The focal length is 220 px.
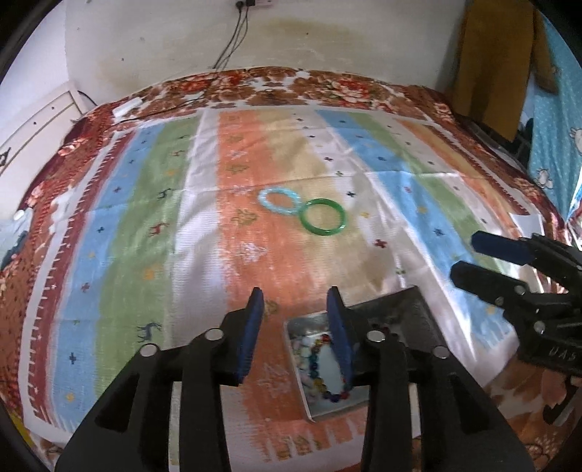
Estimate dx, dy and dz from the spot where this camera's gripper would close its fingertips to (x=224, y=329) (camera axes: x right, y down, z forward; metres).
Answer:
(-0.028, 0.001, -0.049)

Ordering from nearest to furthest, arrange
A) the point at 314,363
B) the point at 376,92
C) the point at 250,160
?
the point at 314,363, the point at 250,160, the point at 376,92

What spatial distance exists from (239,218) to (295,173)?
0.152 metres

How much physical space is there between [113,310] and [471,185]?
839 mm

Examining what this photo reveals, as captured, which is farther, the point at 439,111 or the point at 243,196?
the point at 439,111

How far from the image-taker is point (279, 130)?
0.534m

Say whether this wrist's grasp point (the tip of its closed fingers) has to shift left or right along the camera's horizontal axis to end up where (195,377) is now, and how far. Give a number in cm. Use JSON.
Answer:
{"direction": "left", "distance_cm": 3.0}

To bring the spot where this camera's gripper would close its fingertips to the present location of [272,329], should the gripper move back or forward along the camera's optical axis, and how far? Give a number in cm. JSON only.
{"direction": "forward", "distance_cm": 10.0}

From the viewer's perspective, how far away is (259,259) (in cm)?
28.7

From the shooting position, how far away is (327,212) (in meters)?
0.353

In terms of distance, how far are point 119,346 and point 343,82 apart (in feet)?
3.675

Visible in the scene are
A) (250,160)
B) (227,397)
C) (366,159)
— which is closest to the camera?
(227,397)

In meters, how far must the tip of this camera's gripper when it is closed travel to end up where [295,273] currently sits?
0.147

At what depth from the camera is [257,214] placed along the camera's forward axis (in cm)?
34.0

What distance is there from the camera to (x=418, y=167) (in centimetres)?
49.4

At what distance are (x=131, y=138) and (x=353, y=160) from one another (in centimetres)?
65.0

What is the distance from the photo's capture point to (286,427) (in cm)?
15.8

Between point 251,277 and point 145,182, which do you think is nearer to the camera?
point 251,277

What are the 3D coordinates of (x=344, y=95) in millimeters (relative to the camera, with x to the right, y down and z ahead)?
(209, -610, 787)

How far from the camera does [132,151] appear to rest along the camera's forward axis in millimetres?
449

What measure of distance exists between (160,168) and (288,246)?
1.109 ft

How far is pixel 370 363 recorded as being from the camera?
0.065 m

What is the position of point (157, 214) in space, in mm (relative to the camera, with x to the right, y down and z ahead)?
(-226, -41, 316)

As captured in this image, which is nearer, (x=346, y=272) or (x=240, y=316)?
(x=240, y=316)

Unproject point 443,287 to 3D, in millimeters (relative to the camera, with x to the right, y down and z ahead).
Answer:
(214, 69, 267)

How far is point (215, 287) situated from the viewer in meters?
0.252
